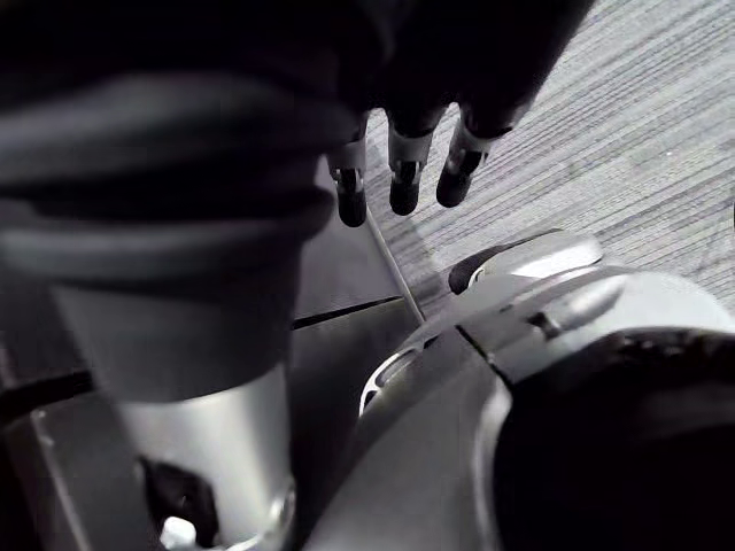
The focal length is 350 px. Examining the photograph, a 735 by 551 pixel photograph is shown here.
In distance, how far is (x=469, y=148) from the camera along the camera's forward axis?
5.56 inches

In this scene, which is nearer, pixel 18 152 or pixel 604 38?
pixel 18 152

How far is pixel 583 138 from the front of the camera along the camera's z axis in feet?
1.67

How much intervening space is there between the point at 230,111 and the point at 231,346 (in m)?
0.04

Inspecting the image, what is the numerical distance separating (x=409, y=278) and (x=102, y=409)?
558 millimetres

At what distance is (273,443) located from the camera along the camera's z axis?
2.92 inches

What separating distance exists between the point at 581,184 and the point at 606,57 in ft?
0.58

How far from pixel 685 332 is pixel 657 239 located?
509 millimetres

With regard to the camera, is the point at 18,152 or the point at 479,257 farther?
the point at 479,257

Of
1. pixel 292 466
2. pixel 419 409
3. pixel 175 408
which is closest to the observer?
pixel 175 408

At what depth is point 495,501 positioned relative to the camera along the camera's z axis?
0.09 meters

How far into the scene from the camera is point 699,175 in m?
0.46

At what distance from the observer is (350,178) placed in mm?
141

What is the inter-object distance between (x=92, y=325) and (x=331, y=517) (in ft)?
0.25

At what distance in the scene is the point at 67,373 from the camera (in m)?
0.08

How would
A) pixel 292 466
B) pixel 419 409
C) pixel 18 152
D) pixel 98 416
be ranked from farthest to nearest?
pixel 292 466 → pixel 419 409 → pixel 98 416 → pixel 18 152

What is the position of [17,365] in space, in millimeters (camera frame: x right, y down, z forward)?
(-68, 16, 69)

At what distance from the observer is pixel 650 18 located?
46.8cm

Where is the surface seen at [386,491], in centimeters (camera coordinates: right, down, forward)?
(0.7, 5.4, 9.1)

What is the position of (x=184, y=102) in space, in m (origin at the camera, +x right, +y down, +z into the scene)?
(-0.020, -0.021, 0.041)

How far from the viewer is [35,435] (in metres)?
0.08

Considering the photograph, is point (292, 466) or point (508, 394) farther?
point (292, 466)

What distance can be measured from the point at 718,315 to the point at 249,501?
5.32 inches
